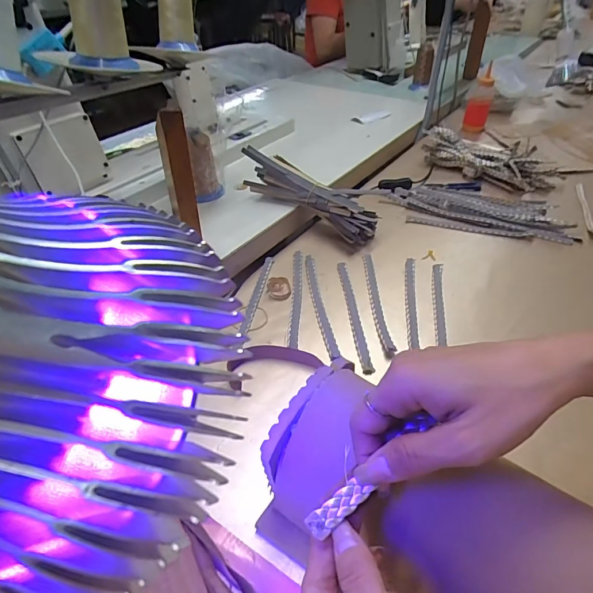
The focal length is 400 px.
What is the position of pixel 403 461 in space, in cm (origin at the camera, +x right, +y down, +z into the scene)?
(5.5, 8.5, 20.4)

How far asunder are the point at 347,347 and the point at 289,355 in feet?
0.232

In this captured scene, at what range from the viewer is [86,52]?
0.416 metres

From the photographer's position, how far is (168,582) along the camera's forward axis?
26.1cm

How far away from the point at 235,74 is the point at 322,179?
408 millimetres

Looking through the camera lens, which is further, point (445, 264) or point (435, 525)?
point (445, 264)

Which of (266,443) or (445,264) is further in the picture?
(445,264)

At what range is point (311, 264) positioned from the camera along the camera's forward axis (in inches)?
22.71

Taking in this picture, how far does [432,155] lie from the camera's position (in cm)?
80.9

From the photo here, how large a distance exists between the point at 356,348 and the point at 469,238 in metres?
0.299

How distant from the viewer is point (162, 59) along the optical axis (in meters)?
0.537

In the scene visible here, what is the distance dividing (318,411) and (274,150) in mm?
806

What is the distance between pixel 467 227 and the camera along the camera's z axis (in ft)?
2.093

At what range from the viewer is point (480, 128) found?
97.0 centimetres

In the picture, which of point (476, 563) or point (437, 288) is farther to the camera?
point (437, 288)

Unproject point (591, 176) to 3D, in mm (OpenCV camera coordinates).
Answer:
(555, -225, 747)

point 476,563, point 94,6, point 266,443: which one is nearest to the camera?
point 476,563

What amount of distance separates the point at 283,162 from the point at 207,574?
536 millimetres

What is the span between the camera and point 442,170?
31.59 inches

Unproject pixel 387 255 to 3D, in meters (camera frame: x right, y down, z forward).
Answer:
(0.135, -0.061, 0.592)

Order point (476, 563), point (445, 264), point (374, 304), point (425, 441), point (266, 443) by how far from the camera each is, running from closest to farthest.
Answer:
point (425, 441), point (476, 563), point (266, 443), point (374, 304), point (445, 264)

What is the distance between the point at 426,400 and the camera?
0.205 m

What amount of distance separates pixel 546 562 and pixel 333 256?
1.435 feet
